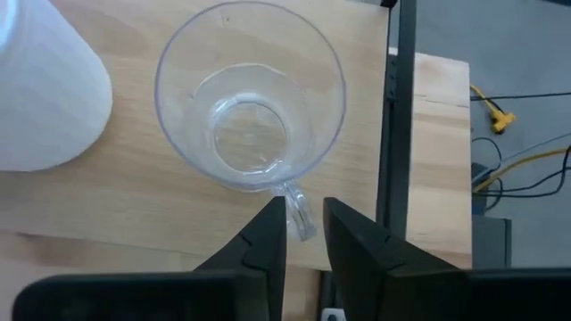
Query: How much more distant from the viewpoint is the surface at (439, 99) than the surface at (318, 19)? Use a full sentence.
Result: The additional distance from the camera to the surface at (439, 99), beyond the surface at (318, 19), is 0.180 m.
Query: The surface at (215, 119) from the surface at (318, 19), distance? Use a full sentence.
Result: The Euclidean distance from the surface at (215, 119) to the surface at (318, 19) measures 0.106 m.
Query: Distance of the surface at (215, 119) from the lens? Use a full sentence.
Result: Judging by eye, the surface at (215, 119) is 0.187 m from the camera.
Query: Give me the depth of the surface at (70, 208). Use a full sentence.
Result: The z-distance from the camera to the surface at (70, 208) is 0.166 m.
